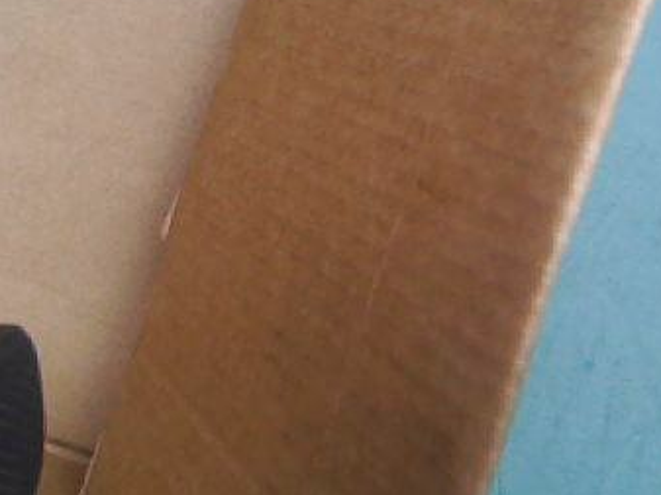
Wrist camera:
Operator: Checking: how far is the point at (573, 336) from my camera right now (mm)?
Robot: The camera depth at the point at (573, 336) is 238 millimeters.
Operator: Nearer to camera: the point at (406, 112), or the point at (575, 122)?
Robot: Between the point at (406, 112) and the point at (575, 122), the one closer to the camera is the point at (575, 122).
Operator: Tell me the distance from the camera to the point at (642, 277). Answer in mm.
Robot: From the lens, the point at (642, 277) is about 237 millimeters away.
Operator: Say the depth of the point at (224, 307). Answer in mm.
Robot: The distance from the camera to the point at (224, 307) is 192 millimeters.
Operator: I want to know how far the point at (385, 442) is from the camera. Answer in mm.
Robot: The point at (385, 442) has a depth from the camera of 143 millimeters.
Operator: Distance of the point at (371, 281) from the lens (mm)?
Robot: From the viewpoint of this photo, the point at (371, 281) is 153 millimeters away.
